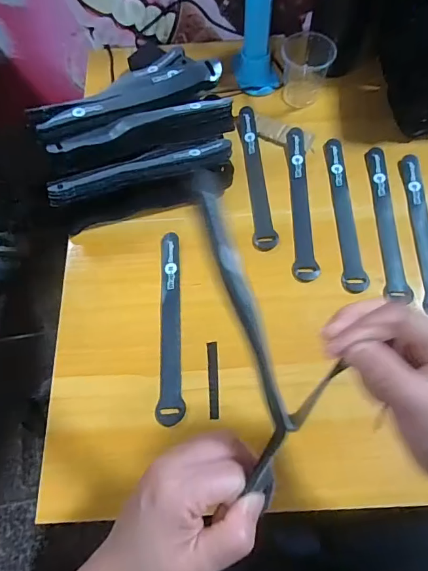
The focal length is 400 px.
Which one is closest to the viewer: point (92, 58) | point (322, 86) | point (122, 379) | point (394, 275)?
point (122, 379)

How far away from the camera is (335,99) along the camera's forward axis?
0.560 metres

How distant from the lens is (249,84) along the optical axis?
1.881 feet

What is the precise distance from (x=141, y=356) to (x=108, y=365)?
0.033 meters

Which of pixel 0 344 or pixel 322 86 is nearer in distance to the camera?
pixel 322 86

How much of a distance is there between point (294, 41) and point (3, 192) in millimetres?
882

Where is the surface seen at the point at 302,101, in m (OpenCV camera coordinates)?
(0.124, -0.258, 0.566)

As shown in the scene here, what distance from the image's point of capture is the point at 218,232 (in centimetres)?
45.9

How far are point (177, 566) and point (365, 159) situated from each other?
47.3 centimetres

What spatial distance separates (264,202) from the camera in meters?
0.480

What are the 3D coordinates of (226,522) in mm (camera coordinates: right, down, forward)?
(7, 129, 219)

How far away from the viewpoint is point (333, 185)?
489mm

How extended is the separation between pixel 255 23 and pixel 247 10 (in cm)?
1.8

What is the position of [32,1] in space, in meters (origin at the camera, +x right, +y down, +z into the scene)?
(-0.280, -0.438, 0.621)

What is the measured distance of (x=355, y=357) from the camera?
0.209 m

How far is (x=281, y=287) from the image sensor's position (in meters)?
0.430

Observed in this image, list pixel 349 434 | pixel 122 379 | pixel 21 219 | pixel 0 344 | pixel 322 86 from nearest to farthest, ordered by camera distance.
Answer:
pixel 349 434
pixel 122 379
pixel 322 86
pixel 0 344
pixel 21 219

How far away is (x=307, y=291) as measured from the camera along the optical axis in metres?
0.424

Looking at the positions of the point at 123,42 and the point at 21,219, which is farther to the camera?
the point at 21,219

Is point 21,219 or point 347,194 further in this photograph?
point 21,219

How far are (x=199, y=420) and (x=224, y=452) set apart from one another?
14.2 centimetres

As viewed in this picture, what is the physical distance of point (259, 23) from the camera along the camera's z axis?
20.44 inches

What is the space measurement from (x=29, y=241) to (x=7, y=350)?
30.1 centimetres
